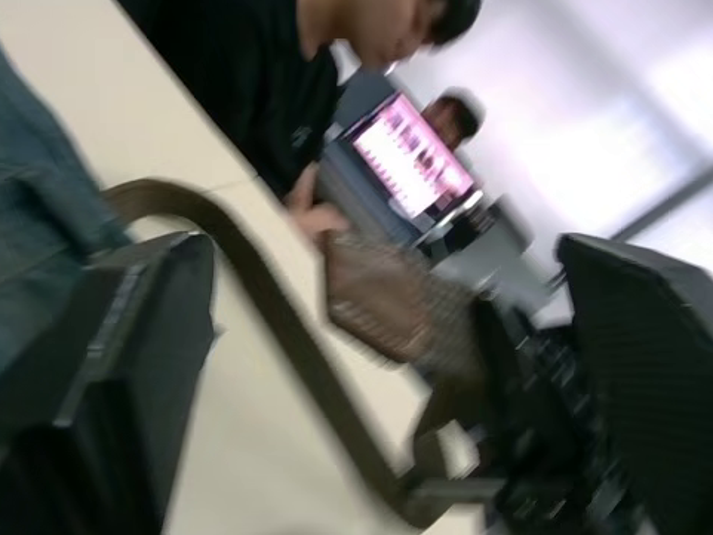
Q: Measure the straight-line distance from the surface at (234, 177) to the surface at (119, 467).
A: approximately 59.0 centimeters
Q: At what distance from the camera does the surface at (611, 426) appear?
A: approximately 8.8 centimeters
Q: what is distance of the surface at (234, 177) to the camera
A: approximately 63.2 centimeters
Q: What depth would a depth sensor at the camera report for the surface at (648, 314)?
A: approximately 7.7 centimeters
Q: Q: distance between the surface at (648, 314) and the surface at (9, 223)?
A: approximately 27.0 centimeters
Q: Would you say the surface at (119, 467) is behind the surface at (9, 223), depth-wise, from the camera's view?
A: nope
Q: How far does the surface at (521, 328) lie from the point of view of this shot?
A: approximately 19.4 centimeters
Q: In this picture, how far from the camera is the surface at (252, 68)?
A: approximately 92.1 centimeters
